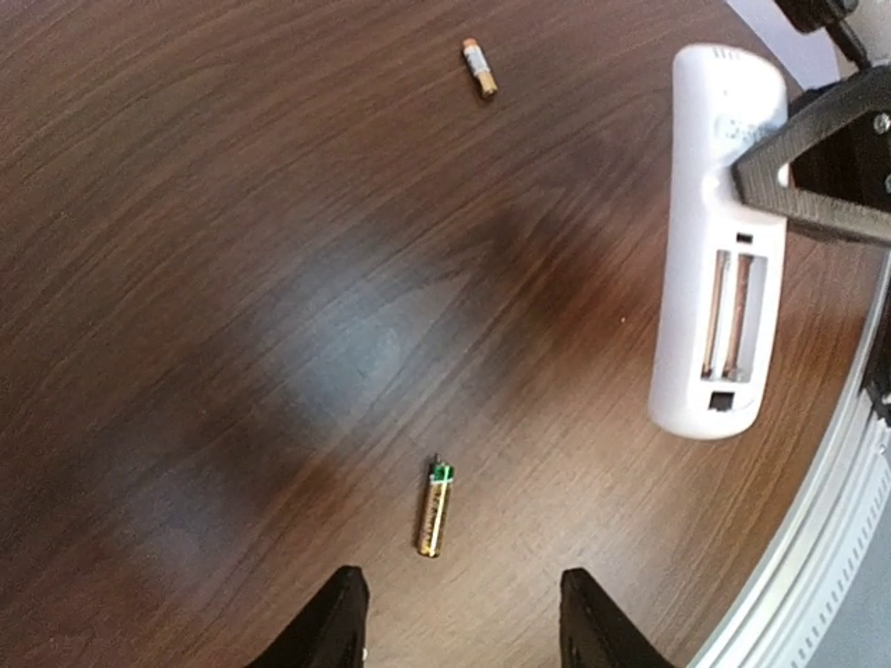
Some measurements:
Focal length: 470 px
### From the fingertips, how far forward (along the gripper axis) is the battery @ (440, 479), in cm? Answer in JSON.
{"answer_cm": 10.0}

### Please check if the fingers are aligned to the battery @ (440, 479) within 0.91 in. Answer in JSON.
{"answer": false}

